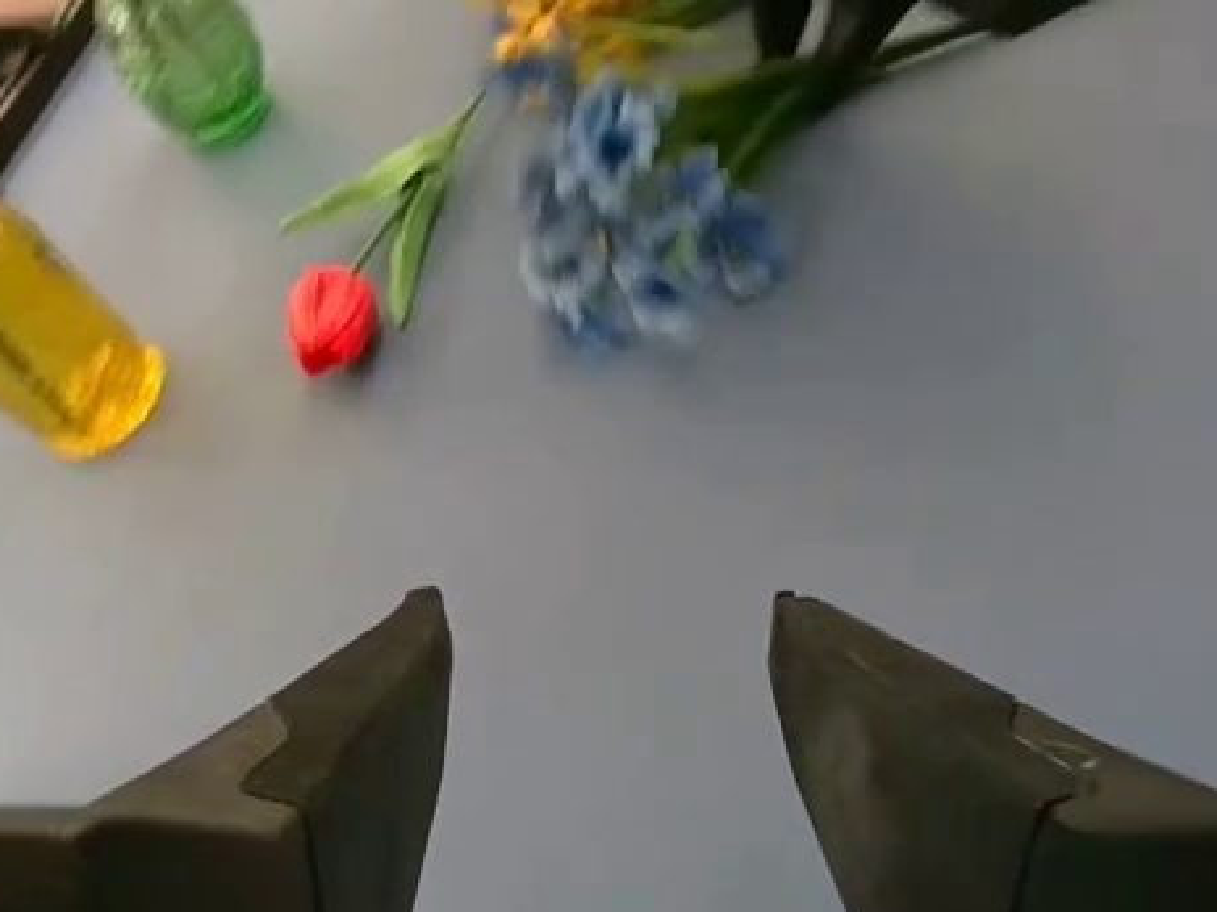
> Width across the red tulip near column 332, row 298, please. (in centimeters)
My estimate is 3.5 cm.
